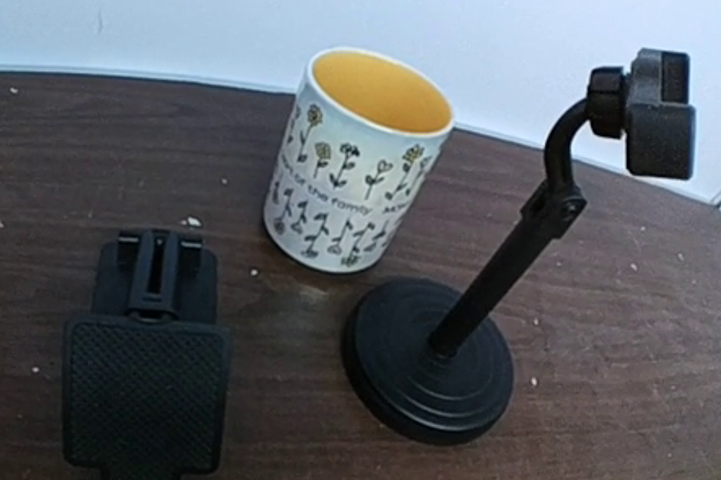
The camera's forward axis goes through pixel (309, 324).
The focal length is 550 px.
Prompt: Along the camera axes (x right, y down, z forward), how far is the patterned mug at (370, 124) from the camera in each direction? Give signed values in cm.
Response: (2.9, -9.8, 25.7)

